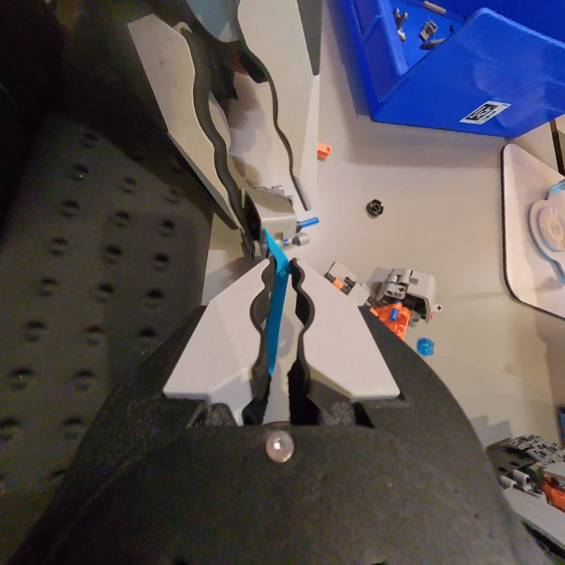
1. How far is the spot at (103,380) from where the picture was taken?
Approximately 122 millimetres.
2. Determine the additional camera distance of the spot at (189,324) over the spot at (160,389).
Approximately 21 millimetres.
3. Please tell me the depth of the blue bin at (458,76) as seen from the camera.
Approximately 203 millimetres.
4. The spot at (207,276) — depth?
Approximately 168 millimetres.
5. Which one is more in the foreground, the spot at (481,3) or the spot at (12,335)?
The spot at (12,335).
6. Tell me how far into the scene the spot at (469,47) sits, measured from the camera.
Approximately 175 millimetres.
